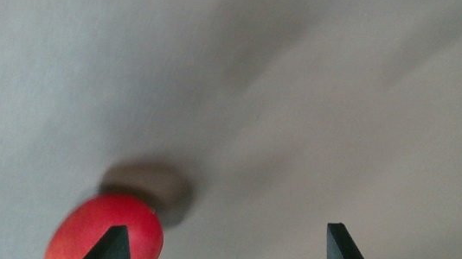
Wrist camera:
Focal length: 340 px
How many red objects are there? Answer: Just one.
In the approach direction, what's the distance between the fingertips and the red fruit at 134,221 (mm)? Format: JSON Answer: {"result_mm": 65}
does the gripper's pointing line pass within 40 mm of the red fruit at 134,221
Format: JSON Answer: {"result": false}
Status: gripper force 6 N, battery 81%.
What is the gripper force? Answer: 6 N.
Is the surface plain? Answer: Yes, the surface is a plain greyish colour.
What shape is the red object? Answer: The red object looks rounded.
